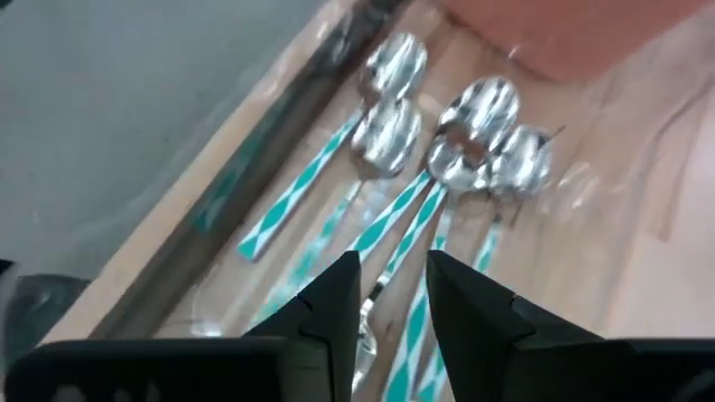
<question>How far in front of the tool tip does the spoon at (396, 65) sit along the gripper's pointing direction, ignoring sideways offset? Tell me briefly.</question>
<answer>About 161 mm, forward only.</answer>
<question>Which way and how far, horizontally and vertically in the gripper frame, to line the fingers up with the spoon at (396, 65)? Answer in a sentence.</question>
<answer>Go 13 mm right and 61 mm up.</answer>
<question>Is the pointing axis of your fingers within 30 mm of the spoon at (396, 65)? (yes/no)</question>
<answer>no</answer>
